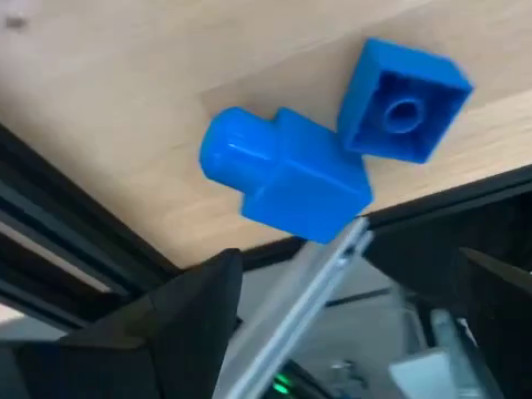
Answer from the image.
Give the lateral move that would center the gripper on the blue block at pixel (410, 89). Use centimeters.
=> 2.1 centimeters right
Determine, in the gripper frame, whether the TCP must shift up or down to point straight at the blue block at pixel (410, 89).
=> up
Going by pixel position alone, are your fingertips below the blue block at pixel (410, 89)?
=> yes
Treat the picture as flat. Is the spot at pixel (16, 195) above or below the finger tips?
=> above
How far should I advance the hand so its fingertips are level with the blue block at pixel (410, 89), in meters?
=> 0.020 meters
